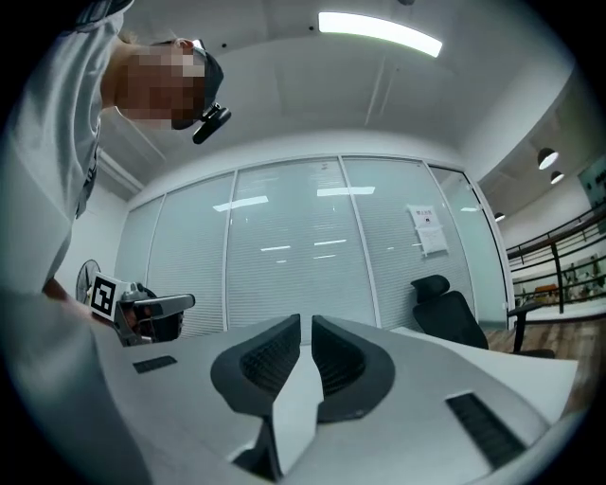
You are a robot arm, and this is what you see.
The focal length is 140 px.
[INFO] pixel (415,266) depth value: 1.01m.
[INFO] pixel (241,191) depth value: 1.30m.
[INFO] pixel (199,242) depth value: 1.16m.
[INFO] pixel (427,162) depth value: 1.36m.
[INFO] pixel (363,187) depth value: 1.26m.
